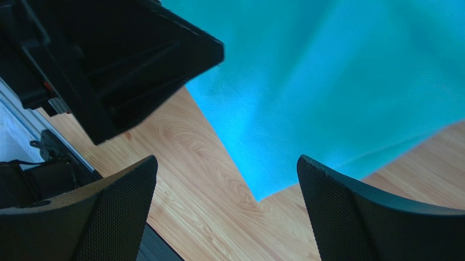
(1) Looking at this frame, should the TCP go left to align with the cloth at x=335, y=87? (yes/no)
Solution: no
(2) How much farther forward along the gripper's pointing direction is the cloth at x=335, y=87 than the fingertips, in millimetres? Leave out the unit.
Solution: 61
